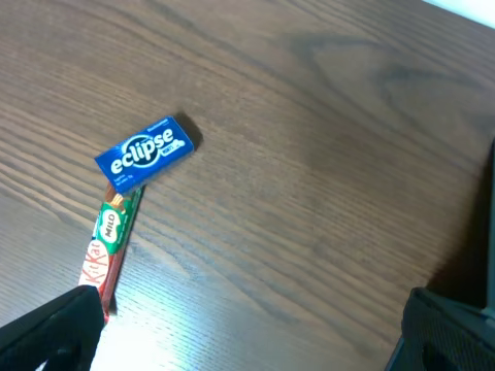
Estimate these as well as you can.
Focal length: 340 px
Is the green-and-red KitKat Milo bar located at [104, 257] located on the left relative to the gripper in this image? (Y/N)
Y
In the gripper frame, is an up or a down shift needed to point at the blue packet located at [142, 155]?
down
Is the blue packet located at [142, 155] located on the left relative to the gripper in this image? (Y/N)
Y
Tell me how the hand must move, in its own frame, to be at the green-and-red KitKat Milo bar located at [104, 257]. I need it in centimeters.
left by 12.6 cm, down by 11.1 cm, forward by 16.2 cm
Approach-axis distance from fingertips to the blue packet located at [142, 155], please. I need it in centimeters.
19.9 cm
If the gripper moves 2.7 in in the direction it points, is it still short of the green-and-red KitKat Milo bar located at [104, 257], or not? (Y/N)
Y
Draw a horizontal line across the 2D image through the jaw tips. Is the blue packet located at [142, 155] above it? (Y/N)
Y
